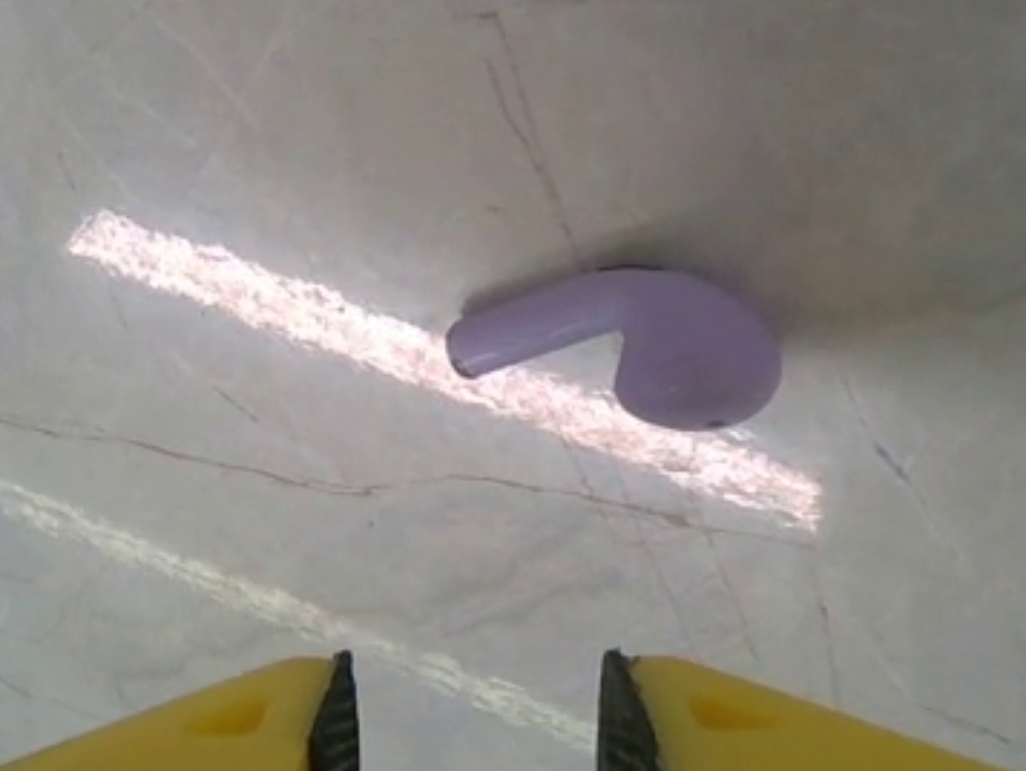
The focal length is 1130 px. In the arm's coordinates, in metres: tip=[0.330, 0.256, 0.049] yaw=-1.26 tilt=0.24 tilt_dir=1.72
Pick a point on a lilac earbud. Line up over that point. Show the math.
Lilac earbud: at (696, 369)
Where the gripper would land: (551, 473)
Offset right in the picture ≈ 0.014 m
Offset up in the picture ≈ 0.018 m
Picture right, in the arm's axes = (cos(yaw), sin(yaw)) = (cos(-1.26), sin(-1.26)) = (0.306, -0.952)
Picture up, in the arm's axes = (-sin(yaw), cos(yaw)) = (0.952, 0.306)
Move = offset right × picture right + offset up × picture up = 0.014 × (0.306, -0.952) + 0.018 × (0.952, 0.306) = (0.021, -0.008) m
Goal = tip + move = (0.330, 0.256) + (0.021, -0.008) = (0.351, 0.248) m
Distance to move = √(0.021² + (-0.008)²) = 0.022 m
Lined up already (within 0.02 m)? 0.022 ≥ 0.02, so no
